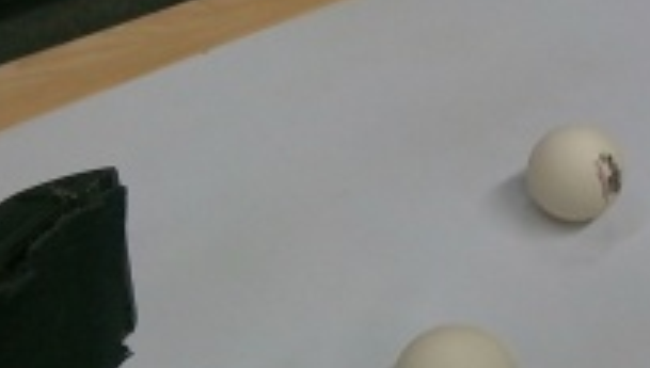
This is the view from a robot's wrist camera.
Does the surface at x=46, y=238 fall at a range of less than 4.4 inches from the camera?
yes
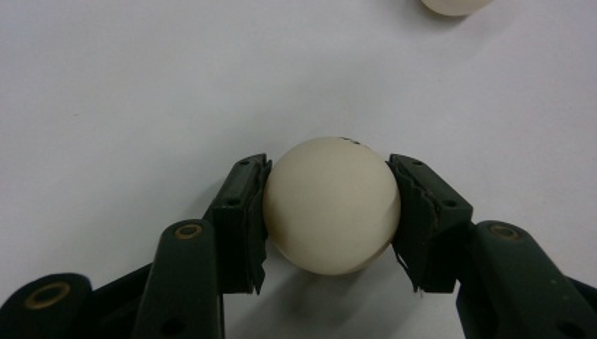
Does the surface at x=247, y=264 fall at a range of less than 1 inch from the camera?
no
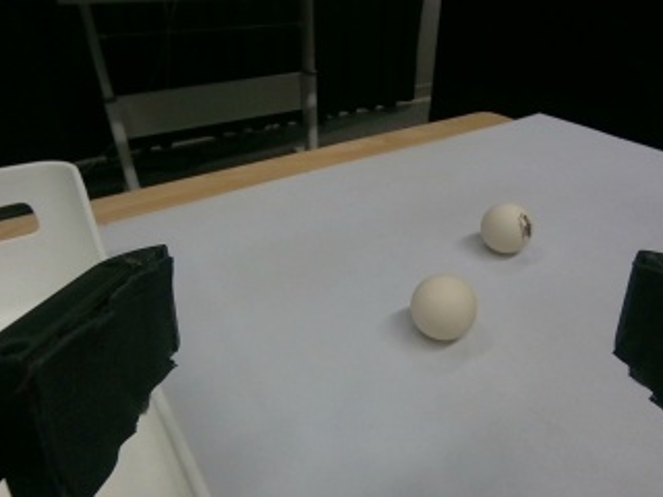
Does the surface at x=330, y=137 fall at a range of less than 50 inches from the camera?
no
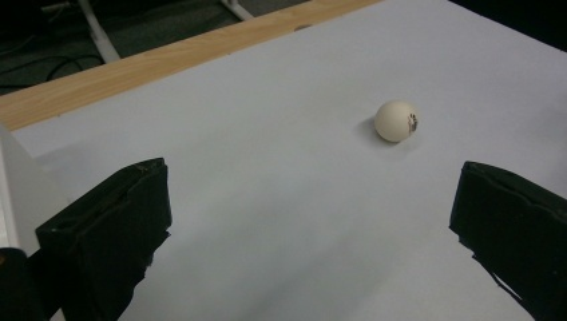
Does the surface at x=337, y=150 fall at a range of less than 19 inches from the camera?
yes
